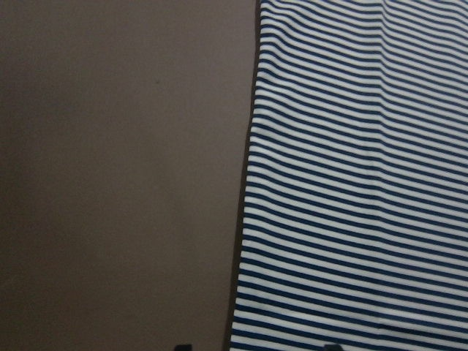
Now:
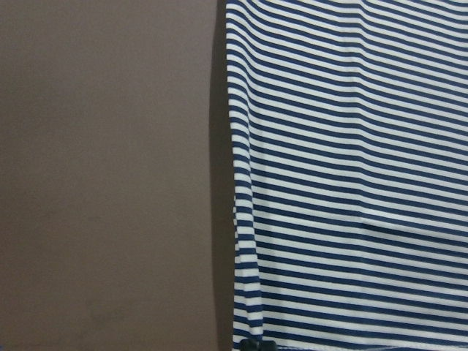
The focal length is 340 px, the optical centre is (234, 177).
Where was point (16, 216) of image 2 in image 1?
[67, 294]
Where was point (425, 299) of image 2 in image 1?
out of view
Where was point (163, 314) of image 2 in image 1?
out of view
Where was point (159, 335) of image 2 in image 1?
out of view
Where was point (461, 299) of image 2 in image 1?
out of view
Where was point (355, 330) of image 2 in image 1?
out of view
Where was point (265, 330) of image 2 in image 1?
out of view
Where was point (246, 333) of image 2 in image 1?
out of view
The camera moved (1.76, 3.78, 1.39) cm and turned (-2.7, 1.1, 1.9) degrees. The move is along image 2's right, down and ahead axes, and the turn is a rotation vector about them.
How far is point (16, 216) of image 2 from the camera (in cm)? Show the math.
Match in image 1: (67, 294)
Lens distortion: small
Corrected for the turn = (67, 294) rotated by (2.7, -1.1, -1.9) degrees = (65, 283)
Disparity in y = 283 - 216 = 67 px
Pixels from centre = 283 - 177 = 106 px
Depth = (focal length * move down - pixels from centre * move ahead) / disparity = (340 * 3.78 - 106 * 1.39) / 67 = (1285.2 - 147.34) / 67 = 1137.86 / 67 = 17.0 cm
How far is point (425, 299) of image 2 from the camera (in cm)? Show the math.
Match in image 1: out of view, so can't triangulate
Depth by eye ≈ 20.4 cm
